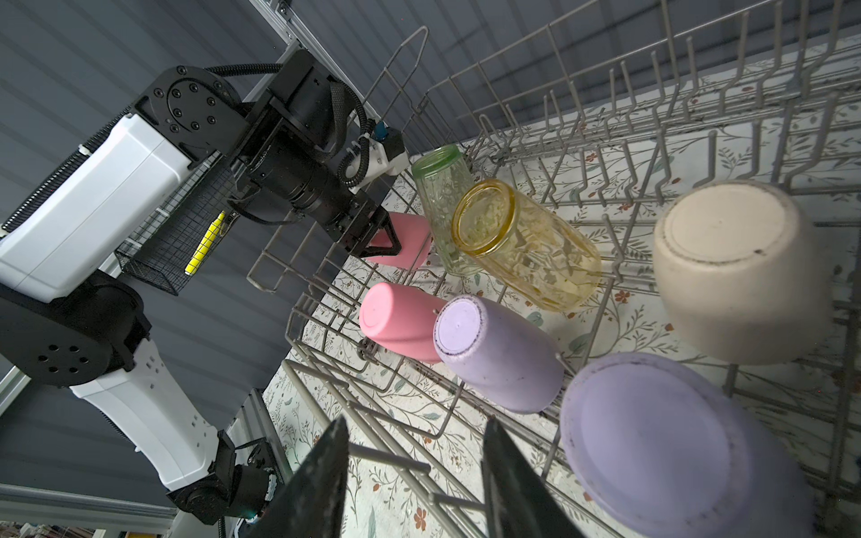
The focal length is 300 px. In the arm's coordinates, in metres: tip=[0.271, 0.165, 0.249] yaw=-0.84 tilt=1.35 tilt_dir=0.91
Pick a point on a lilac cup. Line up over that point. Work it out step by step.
Lilac cup: at (489, 344)
Spot straight below the gripper: (613, 534)
Offset right in the picture: about -0.009 m
Offset up in the picture: about 0.083 m
Picture right, in the arm's axes = (cos(yaw), sin(yaw)) = (cos(-0.84), sin(-0.84)) = (0.667, -0.745)
Picture up, in the arm's axes = (-sin(yaw), cos(yaw)) = (0.745, 0.667)
Move = offset right * picture right + offset up * picture up = -0.009 * (0.667, -0.745) + 0.083 * (0.745, 0.667) = (0.056, 0.062) m
New position = tip + move = (0.271, 0.165) + (0.056, 0.062) = (0.327, 0.227) m
Length of the move = sqrt(0.056^2 + 0.062^2) = 0.084 m
Already lined up (within 0.02 m)? 0.084 >= 0.02, so no
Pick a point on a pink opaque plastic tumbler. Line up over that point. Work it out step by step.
Pink opaque plastic tumbler: at (396, 312)
Spot straight below the gripper: (613, 534)
Offset right in the picture: about -0.106 m
Offset up in the picture: about 0.163 m
Picture right, in the arm's axes = (cos(yaw), sin(yaw)) = (cos(-0.84), sin(-0.84)) = (0.667, -0.745)
Picture up, in the arm's axes = (-sin(yaw), cos(yaw)) = (0.745, 0.667)
Move = offset right * picture right + offset up * picture up = -0.106 * (0.667, -0.745) + 0.163 * (0.745, 0.667) = (0.051, 0.188) m
New position = tip + move = (0.271, 0.165) + (0.051, 0.188) = (0.322, 0.353) m
Length of the move = sqrt(0.051^2 + 0.188^2) = 0.195 m
Already lined up (within 0.02 m)? 0.195 >= 0.02, so no
